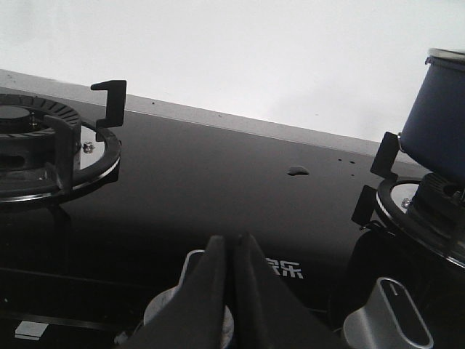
<question>Which direction, right or left, do you sweep the knobs to get it closer to the gripper, as the camera sees it?</question>
<answer>Left</answer>
<question>A vertical line starts at the photo's centre and slides sideways. To cross the knobs before reaching a side edge, which way should it slide, right or left?</question>
<answer>Right</answer>
<question>A person stands in front of the camera, facing it. Which of their hands, left or right, is farther from the pot near (438,110)?</question>
<answer>Right</answer>
